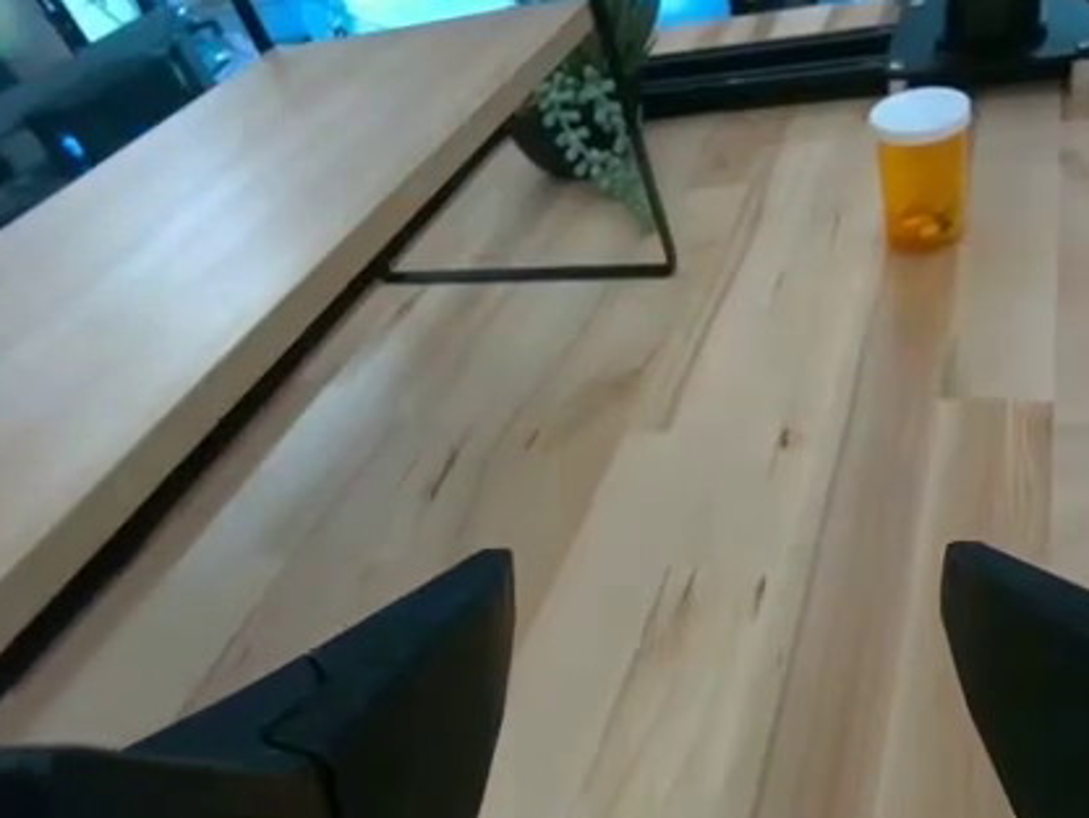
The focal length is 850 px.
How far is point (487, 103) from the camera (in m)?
0.312
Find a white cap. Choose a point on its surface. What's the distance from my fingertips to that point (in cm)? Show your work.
Where the fingertips would meet: pixel (726, 584), depth ≈ 11.0 cm
White cap: pixel (920, 116), depth ≈ 39.1 cm
Forward = object depth - fingertip depth = 39.1 - 11.0 = 28.1 cm
Right of the fingertips ≈ 11.6 cm
Down from the fingertips ≈ -16.8 cm
Straight-line distance = sqrt(forward^2 + right^2 + down^2) = sqrt(28.1^2 + 11.6^2 + (-16.8)^2) = 34.7 cm
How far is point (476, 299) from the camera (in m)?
0.502
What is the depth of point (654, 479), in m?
0.356
